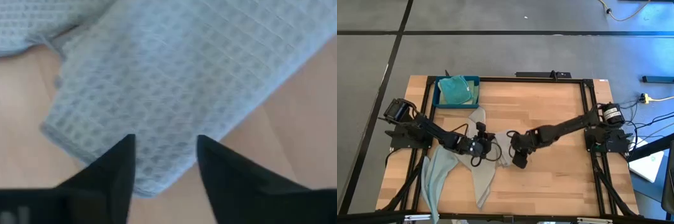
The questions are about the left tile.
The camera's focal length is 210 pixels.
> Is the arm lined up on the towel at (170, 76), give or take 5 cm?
Yes
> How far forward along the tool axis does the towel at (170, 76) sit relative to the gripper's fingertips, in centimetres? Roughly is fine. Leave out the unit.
4
